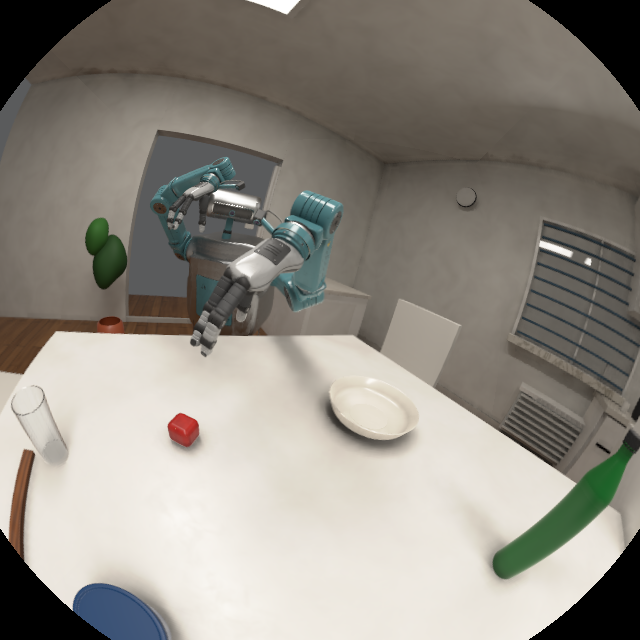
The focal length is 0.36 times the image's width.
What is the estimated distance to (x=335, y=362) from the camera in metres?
0.82

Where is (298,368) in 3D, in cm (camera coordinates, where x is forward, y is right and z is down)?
(71.4, -6.8, 15.3)

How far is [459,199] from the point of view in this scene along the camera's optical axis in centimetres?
215.0

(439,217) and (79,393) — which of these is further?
(439,217)

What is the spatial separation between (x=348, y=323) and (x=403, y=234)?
1.58 metres

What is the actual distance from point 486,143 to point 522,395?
2.63m

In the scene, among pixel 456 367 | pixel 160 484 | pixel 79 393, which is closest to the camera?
pixel 160 484

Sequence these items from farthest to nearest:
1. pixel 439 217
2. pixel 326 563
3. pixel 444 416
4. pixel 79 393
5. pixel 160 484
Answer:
1. pixel 439 217
2. pixel 444 416
3. pixel 79 393
4. pixel 160 484
5. pixel 326 563

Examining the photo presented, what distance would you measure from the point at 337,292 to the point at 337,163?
6.621 ft

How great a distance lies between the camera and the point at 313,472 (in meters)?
0.35

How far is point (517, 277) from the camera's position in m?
1.75

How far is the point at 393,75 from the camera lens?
3.627 ft

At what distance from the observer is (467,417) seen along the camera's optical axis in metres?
0.62

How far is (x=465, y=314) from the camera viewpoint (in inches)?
89.33

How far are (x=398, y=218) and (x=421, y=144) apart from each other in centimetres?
117.1

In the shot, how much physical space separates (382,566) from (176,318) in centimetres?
291.4

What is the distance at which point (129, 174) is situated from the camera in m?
1.47

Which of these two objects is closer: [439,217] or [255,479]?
[255,479]

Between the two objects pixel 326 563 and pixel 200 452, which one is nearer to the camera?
pixel 326 563

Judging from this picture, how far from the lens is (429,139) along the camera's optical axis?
1979mm

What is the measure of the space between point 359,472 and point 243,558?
0.27 meters

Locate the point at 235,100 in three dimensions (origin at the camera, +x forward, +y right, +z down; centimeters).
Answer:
(168.5, -98.9, -257.0)

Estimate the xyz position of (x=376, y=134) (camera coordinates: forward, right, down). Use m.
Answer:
(2.294, 0.749, -2.460)
